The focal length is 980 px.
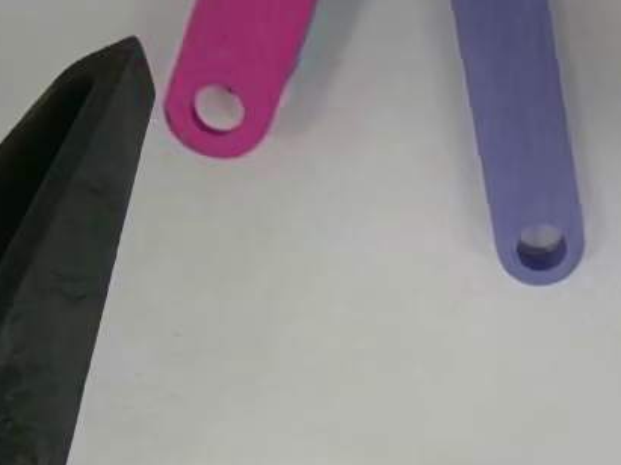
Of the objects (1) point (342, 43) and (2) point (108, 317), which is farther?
(2) point (108, 317)

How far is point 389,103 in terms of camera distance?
0.19 m

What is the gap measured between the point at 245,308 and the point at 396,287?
1.27 inches

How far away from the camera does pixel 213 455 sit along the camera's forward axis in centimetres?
22.9

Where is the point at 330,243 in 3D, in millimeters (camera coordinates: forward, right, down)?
(205, 5, 2)

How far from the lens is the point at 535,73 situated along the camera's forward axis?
0.18m

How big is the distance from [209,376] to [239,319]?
0.051ft

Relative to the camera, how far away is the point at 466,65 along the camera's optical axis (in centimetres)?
18.2

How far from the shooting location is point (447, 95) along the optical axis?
0.19m

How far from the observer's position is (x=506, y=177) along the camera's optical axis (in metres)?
0.19

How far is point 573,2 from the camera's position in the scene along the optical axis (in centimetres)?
17.9

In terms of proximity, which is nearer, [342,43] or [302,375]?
[342,43]

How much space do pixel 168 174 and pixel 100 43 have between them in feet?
0.10

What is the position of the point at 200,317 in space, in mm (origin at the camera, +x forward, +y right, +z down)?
(215, -22, 17)

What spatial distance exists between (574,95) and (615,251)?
1.39 inches

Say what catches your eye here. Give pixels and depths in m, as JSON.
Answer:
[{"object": "purple strip", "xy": [511, 59], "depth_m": 0.181}]

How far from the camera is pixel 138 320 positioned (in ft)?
0.71
